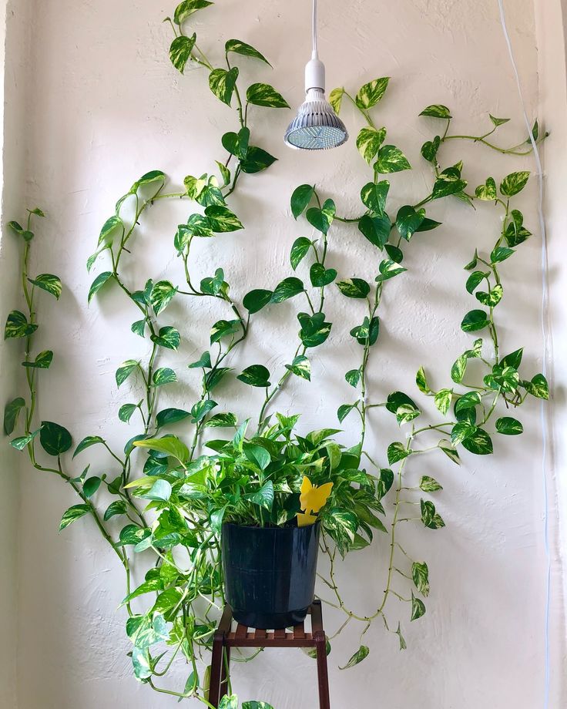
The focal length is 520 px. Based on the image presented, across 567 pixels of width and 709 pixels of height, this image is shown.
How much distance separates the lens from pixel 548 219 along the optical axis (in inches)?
49.1

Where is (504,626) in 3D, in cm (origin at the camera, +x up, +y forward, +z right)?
(-61, 117, 49)

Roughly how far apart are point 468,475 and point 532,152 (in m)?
0.80

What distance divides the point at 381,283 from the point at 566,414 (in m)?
0.51

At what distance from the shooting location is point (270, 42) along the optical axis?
1251 millimetres

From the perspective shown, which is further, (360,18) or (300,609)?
(360,18)

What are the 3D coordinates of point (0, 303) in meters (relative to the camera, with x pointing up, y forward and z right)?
(0.11, 1.13, -0.61)

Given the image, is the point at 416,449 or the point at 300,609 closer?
the point at 300,609

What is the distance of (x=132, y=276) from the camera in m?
1.21

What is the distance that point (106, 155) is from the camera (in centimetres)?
123

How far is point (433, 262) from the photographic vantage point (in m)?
1.24

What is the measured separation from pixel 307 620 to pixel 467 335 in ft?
2.40

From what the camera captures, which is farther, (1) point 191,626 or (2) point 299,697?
(2) point 299,697

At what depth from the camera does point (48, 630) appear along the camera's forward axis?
1139 mm

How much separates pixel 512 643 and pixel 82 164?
1476 millimetres

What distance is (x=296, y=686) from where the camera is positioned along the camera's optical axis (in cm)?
114

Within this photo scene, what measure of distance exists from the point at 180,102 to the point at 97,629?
121 centimetres

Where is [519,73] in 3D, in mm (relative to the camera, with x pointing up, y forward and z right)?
(696, 1293, 586)

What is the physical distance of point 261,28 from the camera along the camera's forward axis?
125 centimetres

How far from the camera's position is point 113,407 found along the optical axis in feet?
3.90

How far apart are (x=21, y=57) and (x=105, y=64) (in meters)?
0.19
